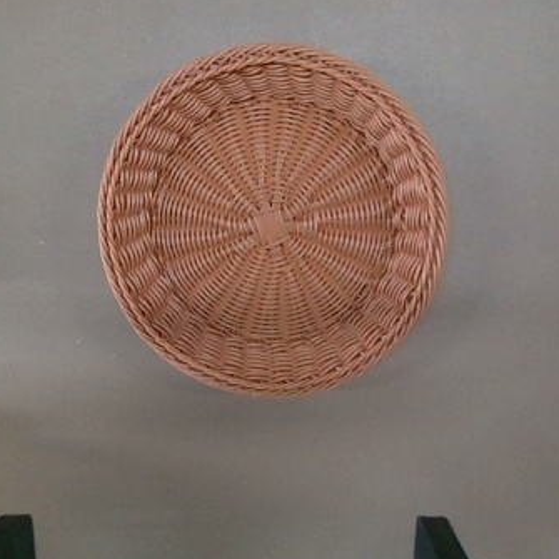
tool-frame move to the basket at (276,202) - Right 1 centimetre / up 9 centimetres / forward 44 centimetres.
